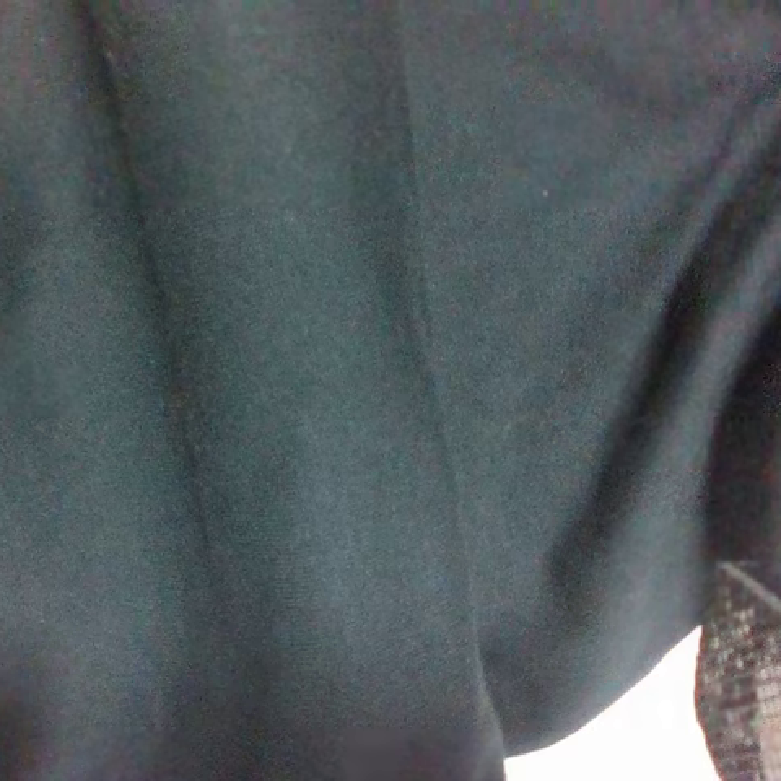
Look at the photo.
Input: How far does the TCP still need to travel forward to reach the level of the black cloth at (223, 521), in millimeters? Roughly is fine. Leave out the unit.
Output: 63
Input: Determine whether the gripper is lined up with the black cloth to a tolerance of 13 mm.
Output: Nope.
